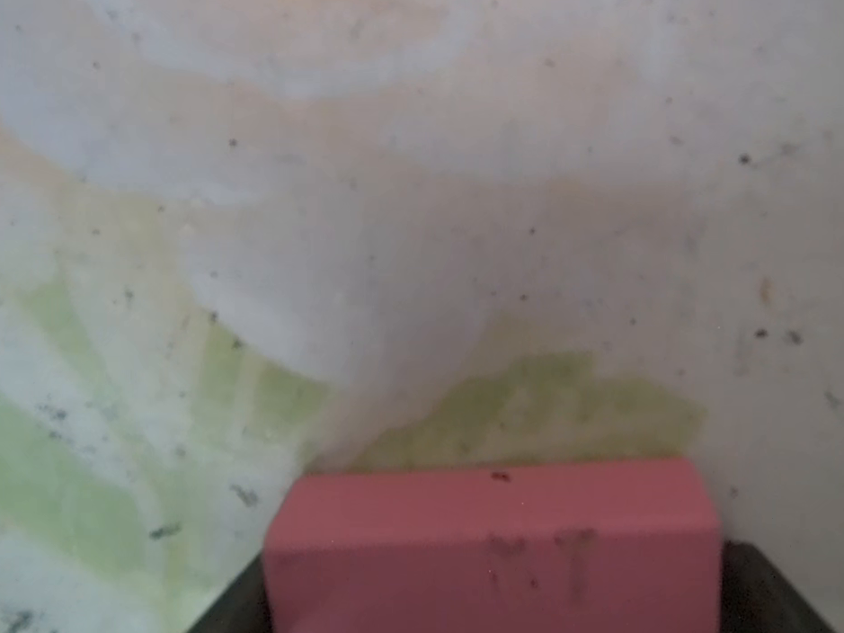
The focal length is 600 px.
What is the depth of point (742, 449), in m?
0.092
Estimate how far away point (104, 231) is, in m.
0.086
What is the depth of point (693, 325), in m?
0.088
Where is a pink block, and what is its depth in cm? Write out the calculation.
Position in the image: (519, 588)
Edges: (269, 601), (718, 579)
Size in the image = √((718 - 269)² + (601 - 579)²) = 450 px
Physical size ≈ 6.0 cm
Depth = focal length · physical size / size in the image = 600 · 6.0 / 450 = 8.0 cm
